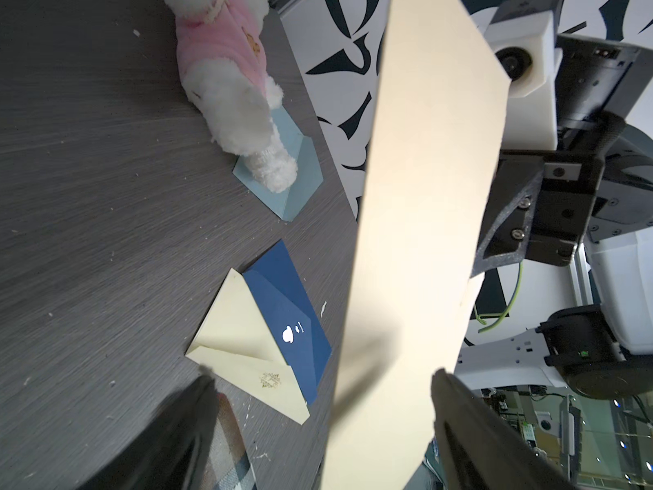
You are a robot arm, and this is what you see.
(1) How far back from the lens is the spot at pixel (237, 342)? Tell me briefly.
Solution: Close to 33.9 centimetres.
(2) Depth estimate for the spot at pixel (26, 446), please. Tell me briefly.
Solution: About 18.4 centimetres.
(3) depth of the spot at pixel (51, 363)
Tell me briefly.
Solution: 20.0 centimetres from the camera.
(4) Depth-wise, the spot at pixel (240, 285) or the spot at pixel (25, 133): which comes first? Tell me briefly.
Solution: Pretty sure it's the spot at pixel (25, 133).
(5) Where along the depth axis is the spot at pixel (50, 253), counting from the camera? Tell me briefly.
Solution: Estimated at 21.0 centimetres.
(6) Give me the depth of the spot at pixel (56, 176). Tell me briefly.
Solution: Its depth is about 22.0 centimetres.
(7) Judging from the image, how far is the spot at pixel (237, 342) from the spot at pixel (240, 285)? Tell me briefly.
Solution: My estimate is 6.6 centimetres.
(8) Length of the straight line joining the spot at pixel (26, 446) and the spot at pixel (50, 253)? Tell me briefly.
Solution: Looks like 12.3 centimetres.
